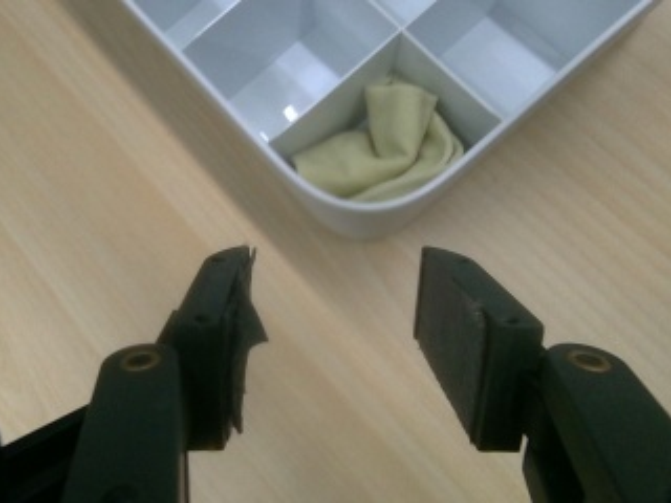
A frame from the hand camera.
The spot at pixel (72, 45) sits 26.5 centimeters from the camera.
The distance from the camera to the spot at pixel (168, 302) is 23.4 centimeters.
Of the spot at pixel (439, 89) and the spot at pixel (604, 128), the lower depth value goes to the spot at pixel (439, 89).
The z-distance from the camera to the spot at pixel (644, 231) is 23.1 centimeters.
Straight-line distance, the spot at pixel (644, 231) to the spot at pixel (168, 302): 23.8 centimeters.
The camera sees the spot at pixel (579, 118) at a depth of 24.2 centimeters.
The distance from the camera to the spot at pixel (307, 221) is 23.9 centimeters.
The distance separating the spot at pixel (579, 118) and the spot at pixel (604, 128) is roughly 1.3 centimeters.
